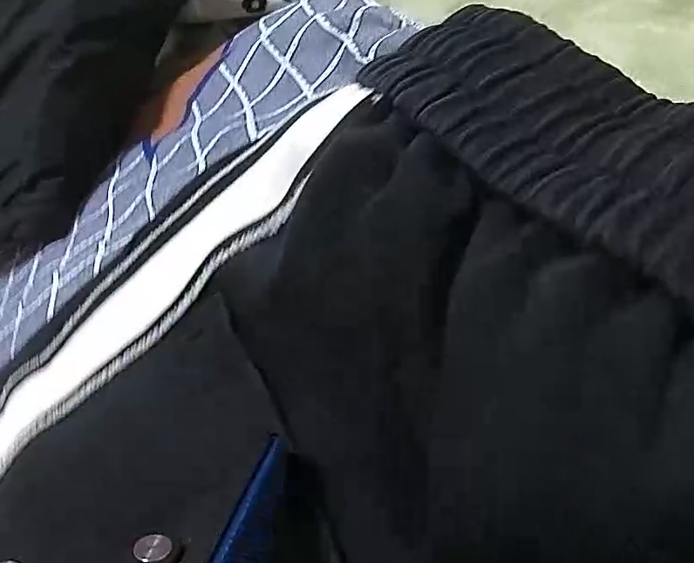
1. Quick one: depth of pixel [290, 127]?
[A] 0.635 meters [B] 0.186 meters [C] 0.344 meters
B
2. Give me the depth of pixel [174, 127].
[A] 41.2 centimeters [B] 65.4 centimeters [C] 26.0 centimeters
A
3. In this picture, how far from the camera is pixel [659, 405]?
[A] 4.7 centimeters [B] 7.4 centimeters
B
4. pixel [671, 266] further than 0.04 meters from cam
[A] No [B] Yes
B
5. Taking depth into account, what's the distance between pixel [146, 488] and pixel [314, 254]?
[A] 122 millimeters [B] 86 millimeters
B
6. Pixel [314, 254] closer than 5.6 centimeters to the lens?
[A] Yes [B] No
B
